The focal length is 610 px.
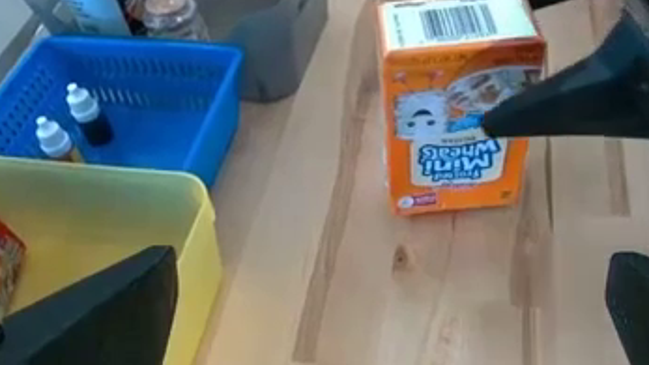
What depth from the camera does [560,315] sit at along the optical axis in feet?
1.025

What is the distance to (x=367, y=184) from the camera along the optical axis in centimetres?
38.1

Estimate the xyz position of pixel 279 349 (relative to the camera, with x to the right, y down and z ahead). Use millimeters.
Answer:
(-23, 87, 321)

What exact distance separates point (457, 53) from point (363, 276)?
0.139m

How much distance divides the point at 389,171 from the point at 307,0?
15.9cm

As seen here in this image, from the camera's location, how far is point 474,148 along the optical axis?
0.309 m

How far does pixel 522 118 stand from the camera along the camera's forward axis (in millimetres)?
255

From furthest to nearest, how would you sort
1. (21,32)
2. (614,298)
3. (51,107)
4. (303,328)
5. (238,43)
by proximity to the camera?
1. (21,32)
2. (51,107)
3. (238,43)
4. (303,328)
5. (614,298)

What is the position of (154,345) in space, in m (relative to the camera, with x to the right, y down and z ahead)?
(-0.027, 0.026, 0.098)

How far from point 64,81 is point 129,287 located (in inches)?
15.35

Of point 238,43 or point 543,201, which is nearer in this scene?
point 543,201

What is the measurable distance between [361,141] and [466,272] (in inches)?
4.59

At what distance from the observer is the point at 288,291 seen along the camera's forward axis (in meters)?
0.342

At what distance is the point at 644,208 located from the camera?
0.344 meters

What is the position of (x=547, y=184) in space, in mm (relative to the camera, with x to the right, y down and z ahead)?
(135, 1, 363)

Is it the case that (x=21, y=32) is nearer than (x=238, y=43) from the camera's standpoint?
No

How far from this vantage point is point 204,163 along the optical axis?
1.178 feet

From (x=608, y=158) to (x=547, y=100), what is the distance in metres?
0.152

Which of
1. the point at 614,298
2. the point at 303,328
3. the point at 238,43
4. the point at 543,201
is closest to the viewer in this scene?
the point at 614,298

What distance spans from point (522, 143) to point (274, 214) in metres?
0.155

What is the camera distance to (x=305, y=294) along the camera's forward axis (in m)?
0.339

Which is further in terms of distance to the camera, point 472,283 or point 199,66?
point 199,66

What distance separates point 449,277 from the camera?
0.334 metres
